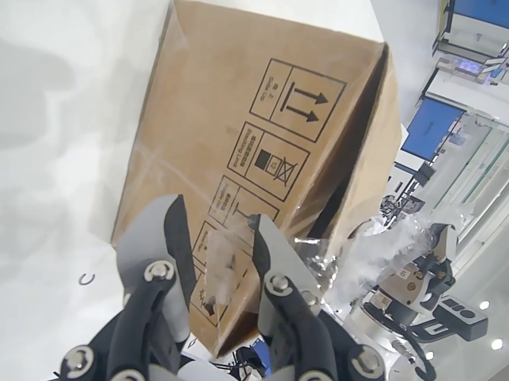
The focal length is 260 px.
[request] Test: the labelled box located at 262,157 width greater than 20 millimeters? Answer yes or no.
[reply] yes
[request] What depth would a depth sensor at the camera report for the brown cardboard box located at 276,118 in millimetres?
[reply] 153 millimeters
[request] Checking: how far is the labelled box located at 262,157 from my camera right now in millimetres?
[reply] 162 millimeters
[request] Could you tell me how far apart the brown cardboard box located at 276,118 and the labelled box located at 262,157 really are in millimetres?
[reply] 24 millimeters
